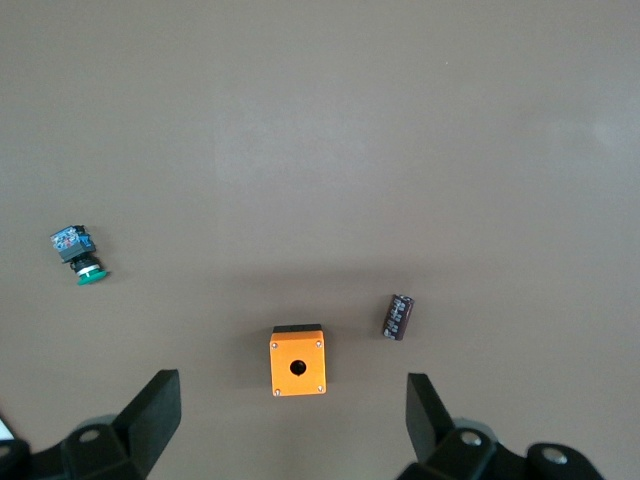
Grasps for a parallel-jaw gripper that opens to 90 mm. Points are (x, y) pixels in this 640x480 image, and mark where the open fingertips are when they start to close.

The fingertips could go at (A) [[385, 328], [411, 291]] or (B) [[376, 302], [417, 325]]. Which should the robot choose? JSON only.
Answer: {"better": "B", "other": "finger_hits_object"}

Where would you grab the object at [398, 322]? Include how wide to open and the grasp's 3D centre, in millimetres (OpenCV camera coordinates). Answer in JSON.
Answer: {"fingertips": [[381, 310], [411, 319]], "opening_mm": 48, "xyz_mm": [110, 109, 573]}

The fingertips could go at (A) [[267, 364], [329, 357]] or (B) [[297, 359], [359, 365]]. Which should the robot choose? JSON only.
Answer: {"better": "A", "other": "finger_hits_object"}

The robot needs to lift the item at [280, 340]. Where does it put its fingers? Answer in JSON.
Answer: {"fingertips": [[266, 359], [329, 356]]}

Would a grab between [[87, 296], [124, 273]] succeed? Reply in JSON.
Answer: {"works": false, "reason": "slips"}

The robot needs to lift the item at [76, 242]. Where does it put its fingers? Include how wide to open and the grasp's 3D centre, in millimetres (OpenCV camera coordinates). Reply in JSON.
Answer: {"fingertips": [[66, 264], [103, 243]], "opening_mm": 61, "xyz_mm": [-334, 18, 539]}

